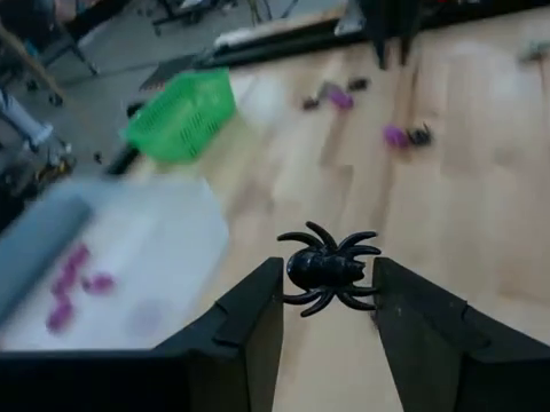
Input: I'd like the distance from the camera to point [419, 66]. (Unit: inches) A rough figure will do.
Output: Roughly 18 inches.
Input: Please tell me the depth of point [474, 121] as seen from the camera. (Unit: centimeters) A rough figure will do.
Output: That's 37 centimeters.
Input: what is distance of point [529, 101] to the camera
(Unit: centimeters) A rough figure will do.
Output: That's 35 centimeters.
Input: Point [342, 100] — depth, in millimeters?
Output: About 467 millimeters.
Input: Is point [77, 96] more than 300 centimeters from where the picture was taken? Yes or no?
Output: Yes
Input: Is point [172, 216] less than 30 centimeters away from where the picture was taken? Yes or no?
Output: No
